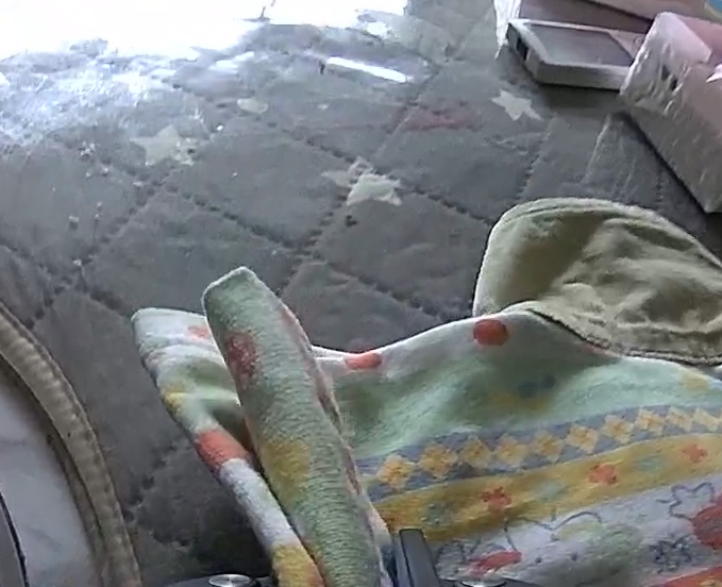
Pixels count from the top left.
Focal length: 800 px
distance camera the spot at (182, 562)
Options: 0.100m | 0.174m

0.174m

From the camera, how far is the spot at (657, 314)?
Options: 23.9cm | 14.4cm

23.9cm

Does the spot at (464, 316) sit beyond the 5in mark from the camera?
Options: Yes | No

Yes

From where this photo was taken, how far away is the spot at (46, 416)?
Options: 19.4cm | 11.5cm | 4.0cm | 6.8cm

19.4cm

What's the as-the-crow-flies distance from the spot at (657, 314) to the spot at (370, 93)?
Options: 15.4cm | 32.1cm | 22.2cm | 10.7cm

15.4cm

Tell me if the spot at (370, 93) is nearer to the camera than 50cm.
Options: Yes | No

Yes

